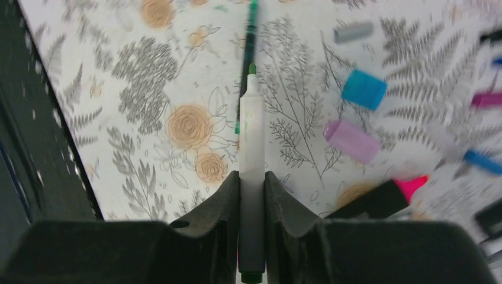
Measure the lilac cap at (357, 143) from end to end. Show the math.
Real span ≈ 4.6 cm
Opposite edges: (327, 125), (374, 154)
Apparent span = √((374 - 327)² + (154 - 125)²) = 55 px
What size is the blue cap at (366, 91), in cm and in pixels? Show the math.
Real span ≈ 3.2 cm
Opposite edges: (346, 82), (382, 98)
Apparent span = √((382 - 346)² + (98 - 82)²) = 39 px
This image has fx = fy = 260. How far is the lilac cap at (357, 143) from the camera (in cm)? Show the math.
Depth = focal length · real span / apparent span = 260 · 4.6 / 55 = 21.7 cm
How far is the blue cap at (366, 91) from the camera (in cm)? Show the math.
Depth = focal length · real span / apparent span = 260 · 3.2 / 39 = 21.3 cm
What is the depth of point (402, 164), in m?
0.229
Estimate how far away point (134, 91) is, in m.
0.231
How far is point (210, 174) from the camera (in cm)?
23.6
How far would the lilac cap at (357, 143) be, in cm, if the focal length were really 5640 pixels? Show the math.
Depth = focal length · real span / apparent span = 5640 · 4.6 / 55 = 471.7 cm
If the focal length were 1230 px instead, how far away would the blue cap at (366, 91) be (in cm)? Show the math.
Depth = focal length · real span / apparent span = 1230 · 3.2 / 39 = 100.9 cm
